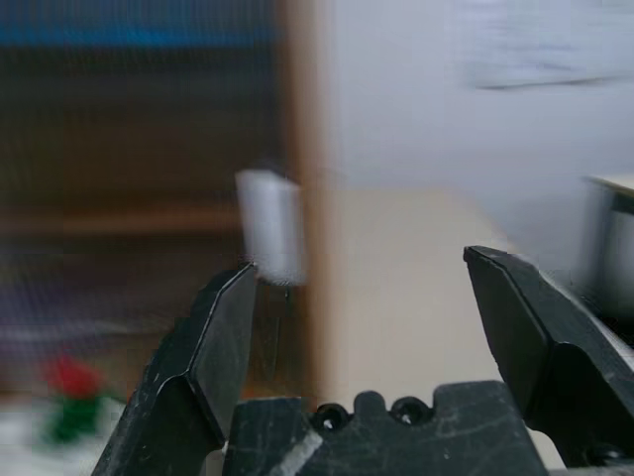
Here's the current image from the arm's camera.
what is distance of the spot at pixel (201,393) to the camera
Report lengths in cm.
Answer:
approx. 6.9 cm
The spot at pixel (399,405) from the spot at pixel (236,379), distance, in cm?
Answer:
approx. 3.9 cm
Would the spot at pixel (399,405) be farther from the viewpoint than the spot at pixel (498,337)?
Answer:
no
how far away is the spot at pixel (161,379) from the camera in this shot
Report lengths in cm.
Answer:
approx. 6.5 cm
